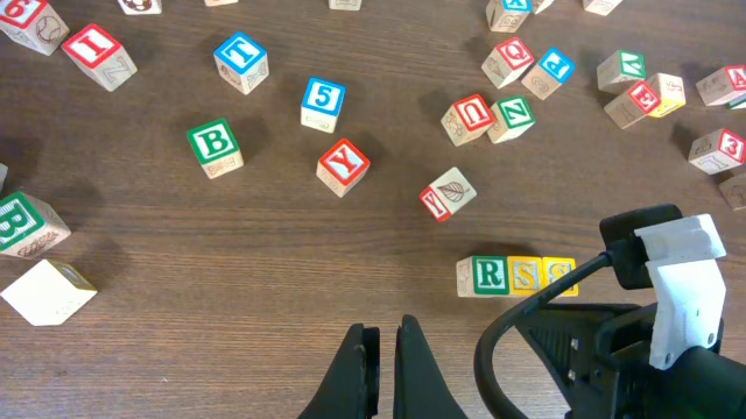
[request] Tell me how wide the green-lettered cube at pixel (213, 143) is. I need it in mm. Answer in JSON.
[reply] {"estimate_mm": 29}
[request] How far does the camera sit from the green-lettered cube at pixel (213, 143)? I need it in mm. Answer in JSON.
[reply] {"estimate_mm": 281}
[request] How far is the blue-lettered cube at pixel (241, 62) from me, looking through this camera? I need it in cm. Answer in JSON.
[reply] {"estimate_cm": 30.3}
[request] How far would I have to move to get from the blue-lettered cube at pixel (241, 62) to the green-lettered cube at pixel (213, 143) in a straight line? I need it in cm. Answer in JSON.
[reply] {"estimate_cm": 7.4}
